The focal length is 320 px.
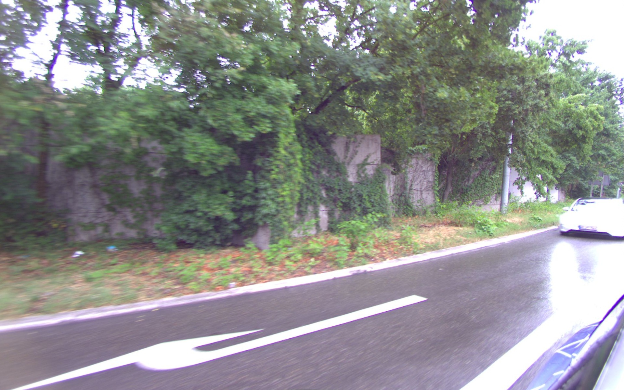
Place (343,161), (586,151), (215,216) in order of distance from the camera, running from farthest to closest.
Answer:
(586,151) → (343,161) → (215,216)

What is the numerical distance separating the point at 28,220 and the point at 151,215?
258 centimetres

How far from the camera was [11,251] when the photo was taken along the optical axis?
6.57 m

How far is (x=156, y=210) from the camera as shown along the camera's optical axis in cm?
870

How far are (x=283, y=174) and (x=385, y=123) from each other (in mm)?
8119

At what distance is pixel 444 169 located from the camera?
58.5 feet

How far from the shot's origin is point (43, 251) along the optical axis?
6.49 metres

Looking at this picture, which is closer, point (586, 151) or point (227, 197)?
point (227, 197)

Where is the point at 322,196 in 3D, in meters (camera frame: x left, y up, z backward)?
(-0.49, -0.15, -10.54)

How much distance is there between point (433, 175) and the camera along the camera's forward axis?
1443 centimetres

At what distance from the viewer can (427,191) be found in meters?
14.5

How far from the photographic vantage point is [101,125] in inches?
179

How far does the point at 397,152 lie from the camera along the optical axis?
12.3 m

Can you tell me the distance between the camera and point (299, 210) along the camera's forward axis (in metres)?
9.91

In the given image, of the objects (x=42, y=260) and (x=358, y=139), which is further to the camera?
(x=358, y=139)

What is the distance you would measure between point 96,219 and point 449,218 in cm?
1246

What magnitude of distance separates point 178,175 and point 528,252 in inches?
373

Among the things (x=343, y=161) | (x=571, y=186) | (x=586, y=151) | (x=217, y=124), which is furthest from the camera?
(x=571, y=186)

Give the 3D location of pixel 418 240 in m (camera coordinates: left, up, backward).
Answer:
(-2.87, -1.23, -8.35)

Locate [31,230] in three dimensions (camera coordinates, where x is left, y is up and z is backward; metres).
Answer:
(6.05, -0.83, -7.06)

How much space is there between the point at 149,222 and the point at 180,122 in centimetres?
291

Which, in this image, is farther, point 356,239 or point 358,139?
point 358,139

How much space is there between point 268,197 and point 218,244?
1983 mm
